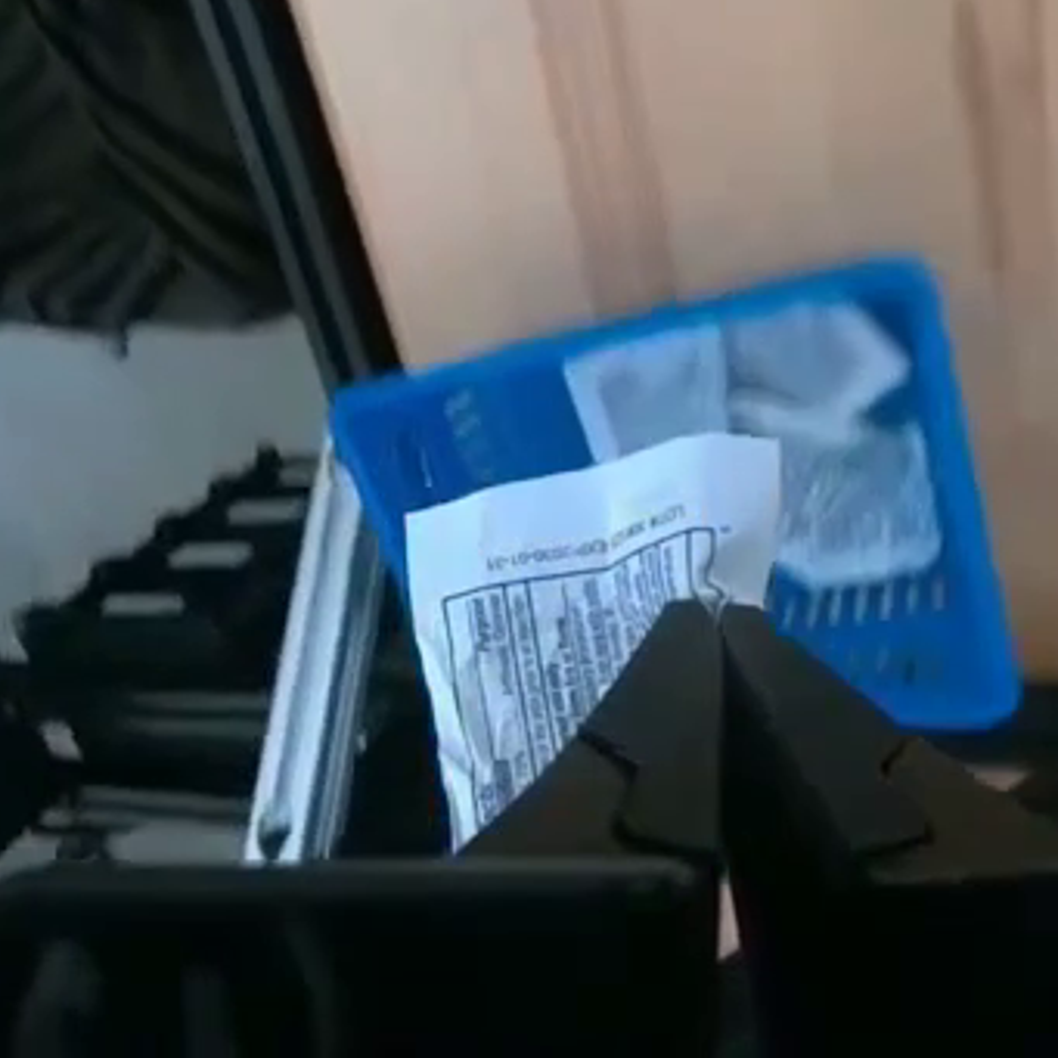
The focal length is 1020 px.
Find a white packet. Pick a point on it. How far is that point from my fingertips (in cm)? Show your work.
Where the fingertips would meet: at (723, 677), depth ≈ 10.9 cm
White packet: at (650, 386), depth ≈ 26.0 cm
Forward = object depth - fingertip depth = 26.0 - 10.9 = 15.1 cm
Right of the fingertips ≈ -0.4 cm
Down from the fingertips ≈ -4.9 cm
Distance = √(forward² + right² + down²) = √(15.1² + (-0.4)² + (-4.9)²) = 15.9 cm
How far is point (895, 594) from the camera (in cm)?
26.7
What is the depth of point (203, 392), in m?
1.186
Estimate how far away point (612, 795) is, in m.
0.066
